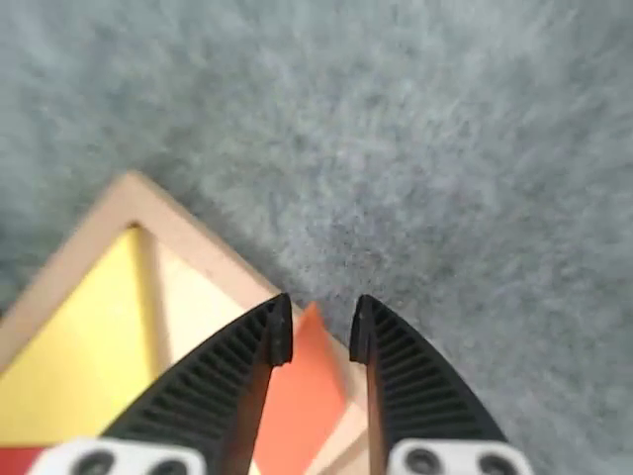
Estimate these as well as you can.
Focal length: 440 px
- Camera-wise, the spot at pixel <482, 453> or the spot at pixel <489, 329>, which is closer?
- The spot at pixel <482, 453>.
- Camera-wise, the spot at pixel <13, 51> or the spot at pixel <224, 392>, which is closer?
- The spot at pixel <224, 392>.
- Camera-wise, the spot at pixel <551, 121> or the spot at pixel <185, 441>, which is closer?
- The spot at pixel <185, 441>.
- What distance is the spot at pixel <392, 200> from the camera at?
- Approximately 5.4in.
- how far is the spot at pixel <185, 441> from the spot at pixel <489, 329> in real life
- Approximately 4.2in.
